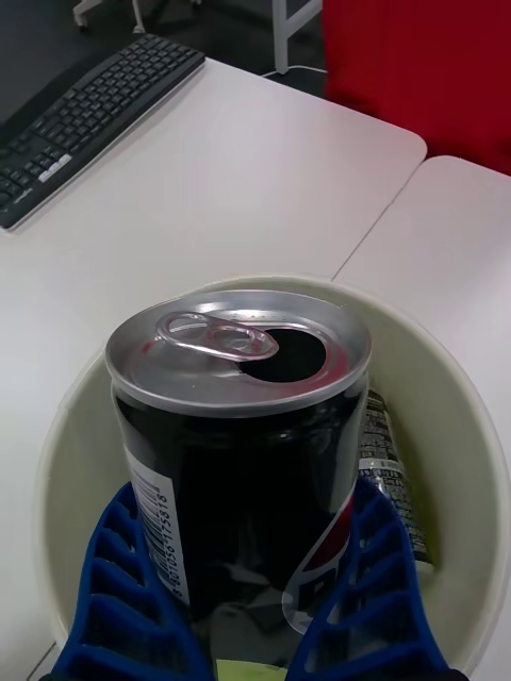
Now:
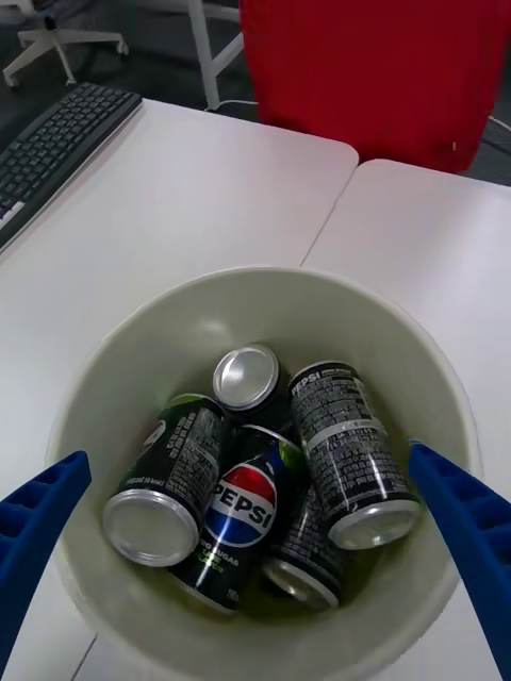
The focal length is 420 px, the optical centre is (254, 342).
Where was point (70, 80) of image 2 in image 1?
[138, 27]
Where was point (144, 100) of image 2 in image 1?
[207, 60]
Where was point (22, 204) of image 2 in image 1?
[69, 158]
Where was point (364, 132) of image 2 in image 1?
[439, 123]
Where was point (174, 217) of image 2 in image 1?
[220, 191]
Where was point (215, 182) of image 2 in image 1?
[269, 158]
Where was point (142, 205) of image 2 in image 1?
[189, 174]
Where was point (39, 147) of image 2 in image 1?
[94, 99]
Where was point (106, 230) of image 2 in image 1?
[150, 195]
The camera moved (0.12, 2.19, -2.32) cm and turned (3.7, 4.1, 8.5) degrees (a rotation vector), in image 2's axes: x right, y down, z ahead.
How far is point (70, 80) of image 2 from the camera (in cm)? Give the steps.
Match in image 1: (138, 27)
Lens distortion: small
Without the rotation = (138, 27) rotated by (-3.7, -4.1, -8.5) degrees = (68, 82)
Shift in x = 68 − 70 = -2 px, too small to triangulate
Depth by eye ≈ 228.2 cm
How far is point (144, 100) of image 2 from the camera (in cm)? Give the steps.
Match in image 1: (207, 60)
Lens distortion: small
Without the rotation = (207, 60) rotated by (-3.7, -4.1, -8.5) degrees = (140, 106)
Shift in y = 106 − 100 = 6 px, too small to triangulate
Depth by eye ≈ 74.6 cm
